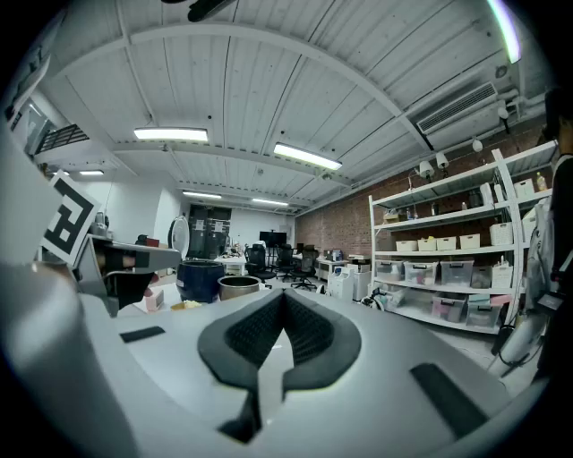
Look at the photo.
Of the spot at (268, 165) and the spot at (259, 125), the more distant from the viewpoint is the spot at (268, 165).
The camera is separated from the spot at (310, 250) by 3.5 m.
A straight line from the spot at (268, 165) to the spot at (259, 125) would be 0.9 m long.
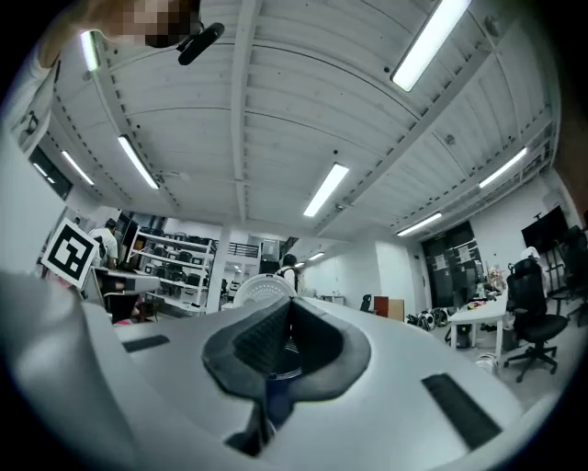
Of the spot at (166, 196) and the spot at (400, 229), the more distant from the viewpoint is the spot at (400, 229).
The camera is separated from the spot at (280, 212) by 3.3 m.
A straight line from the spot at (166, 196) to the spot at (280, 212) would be 2.8 m long.
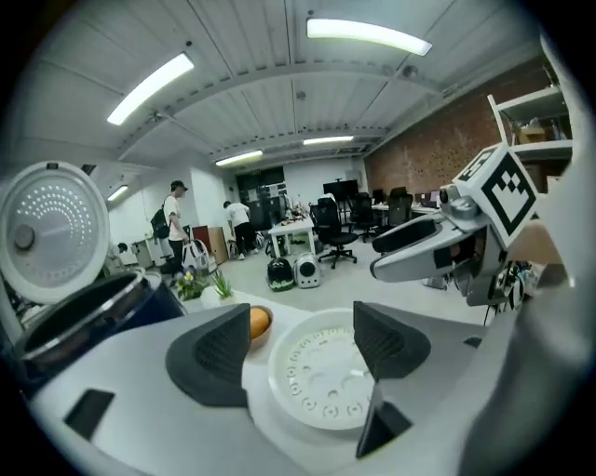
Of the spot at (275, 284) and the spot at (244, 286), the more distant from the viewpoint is the spot at (244, 286).
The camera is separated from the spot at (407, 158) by 2.6 m.
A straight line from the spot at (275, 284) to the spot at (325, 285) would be 0.6 m long.
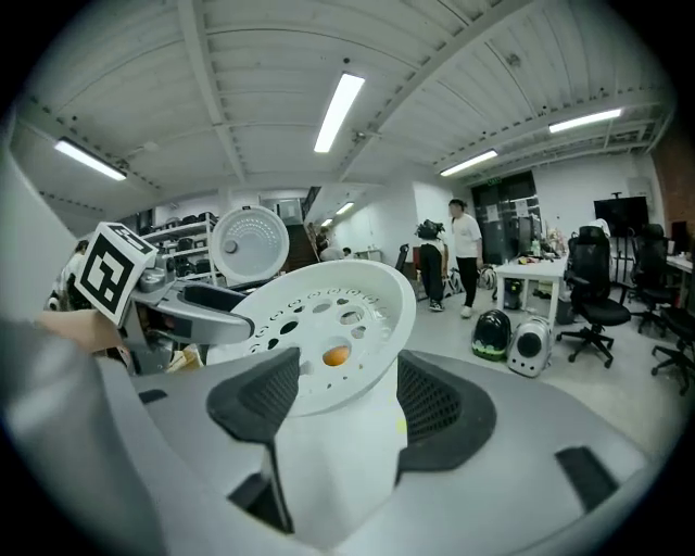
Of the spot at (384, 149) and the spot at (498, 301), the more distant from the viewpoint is the spot at (384, 149).
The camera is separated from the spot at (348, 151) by 2.6 m.
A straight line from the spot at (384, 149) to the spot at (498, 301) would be 3.0 m long.
